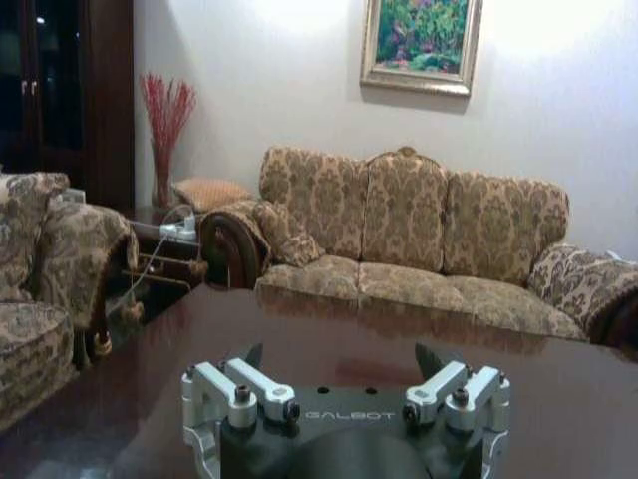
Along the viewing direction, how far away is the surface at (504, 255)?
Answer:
It's about 2035 millimetres away.
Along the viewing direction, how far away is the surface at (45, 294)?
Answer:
It's about 1153 millimetres away.
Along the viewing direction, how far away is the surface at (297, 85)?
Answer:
It's about 2447 millimetres away.
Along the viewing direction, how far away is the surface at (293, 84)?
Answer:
It's about 2450 millimetres away.
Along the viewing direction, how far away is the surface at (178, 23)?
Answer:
It's about 2500 millimetres away.
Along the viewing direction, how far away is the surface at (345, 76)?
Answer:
It's about 2399 millimetres away.
